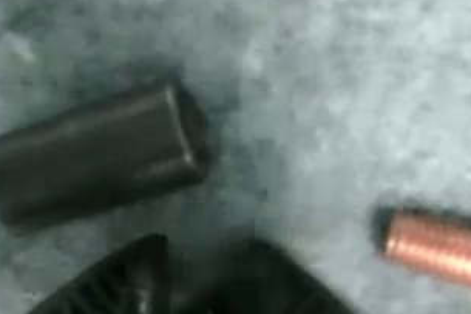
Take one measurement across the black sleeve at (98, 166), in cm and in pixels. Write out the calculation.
Physical span ~ 2.0 cm
Edge pixels: (76, 105), (114, 207)
Apparent span = sqrt((114 - 76)**2 + (207 - 105)**2) = 109 px
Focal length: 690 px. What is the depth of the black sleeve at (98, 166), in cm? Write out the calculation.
Distance from the camera = focal length * physical span / apparent span = 690 * 2.0 / 109 = 12.7 cm
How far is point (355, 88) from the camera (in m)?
0.132
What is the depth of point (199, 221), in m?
0.139
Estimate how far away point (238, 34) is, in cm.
13.4
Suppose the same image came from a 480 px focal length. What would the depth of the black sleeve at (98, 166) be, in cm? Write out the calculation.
Distance from the camera = focal length * physical span / apparent span = 480 * 2.0 / 109 = 8.8 cm
